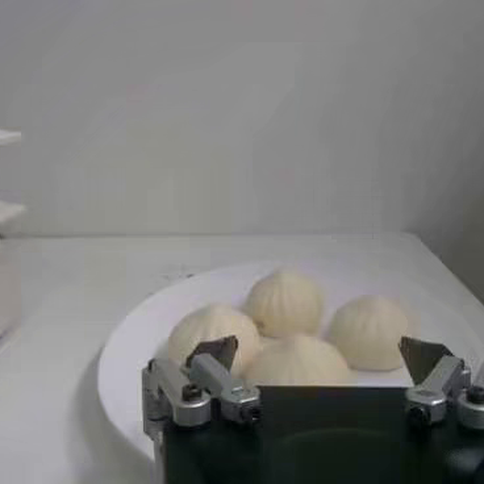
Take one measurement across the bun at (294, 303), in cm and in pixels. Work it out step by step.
Real size ≈ 7.7 cm
Edges: (245, 303), (324, 303)
Size in pixels = 324 - 245 = 79 px
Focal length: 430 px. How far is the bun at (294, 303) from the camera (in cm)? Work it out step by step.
Distance from the camera = focal length × real size / size in pixels = 430 × 7.7 / 79 = 41.9 cm
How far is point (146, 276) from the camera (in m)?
0.546
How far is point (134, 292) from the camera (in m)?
0.509
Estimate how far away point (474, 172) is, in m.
0.708
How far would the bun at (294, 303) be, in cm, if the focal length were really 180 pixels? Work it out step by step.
Distance from the camera = focal length × real size / size in pixels = 180 × 7.7 / 79 = 17.5 cm
